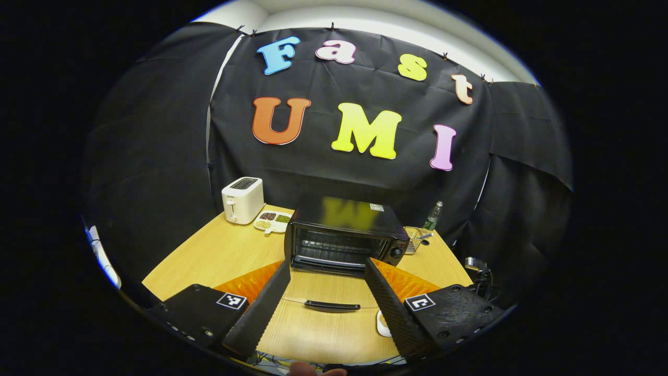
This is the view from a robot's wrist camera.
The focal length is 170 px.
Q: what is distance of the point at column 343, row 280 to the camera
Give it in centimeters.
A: 41.8 centimeters
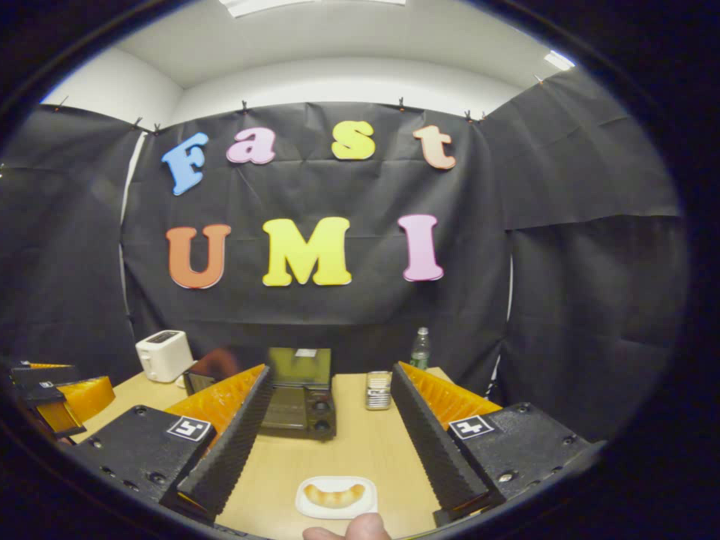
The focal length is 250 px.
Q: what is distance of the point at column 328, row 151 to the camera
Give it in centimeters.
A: 96.8 centimeters
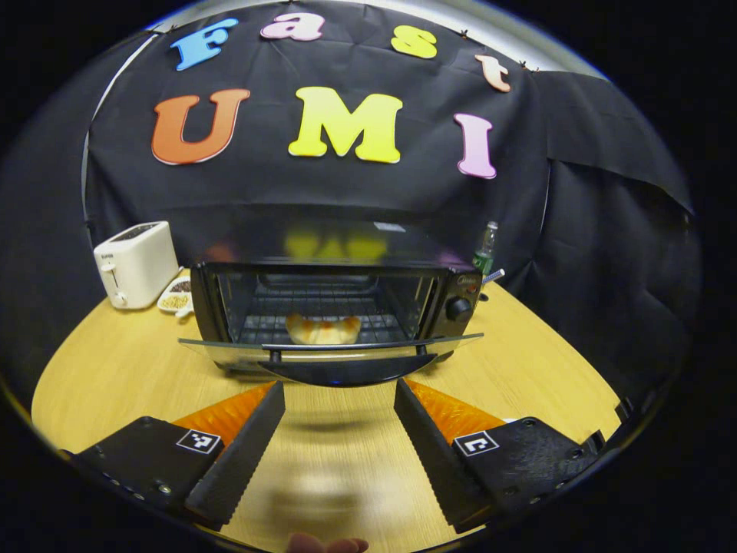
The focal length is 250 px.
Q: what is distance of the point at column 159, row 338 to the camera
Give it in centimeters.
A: 27.8 centimeters
